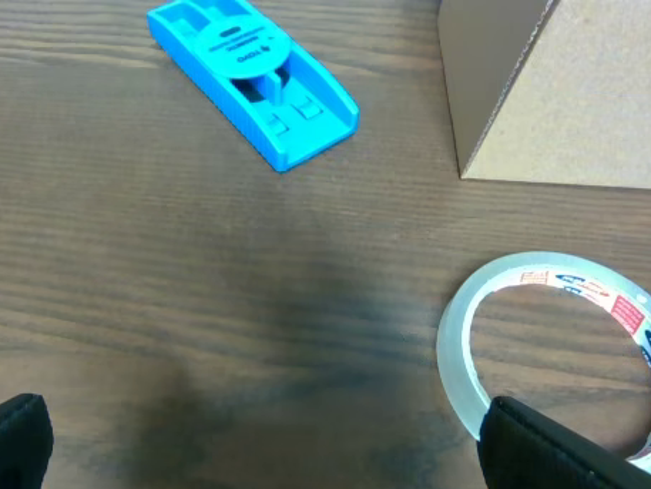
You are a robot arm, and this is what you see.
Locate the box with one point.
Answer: (x=600, y=100)
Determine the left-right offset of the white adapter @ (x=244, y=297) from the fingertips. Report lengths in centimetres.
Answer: The camera can't see the white adapter from here.
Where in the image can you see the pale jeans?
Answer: I can't see the pale jeans here.
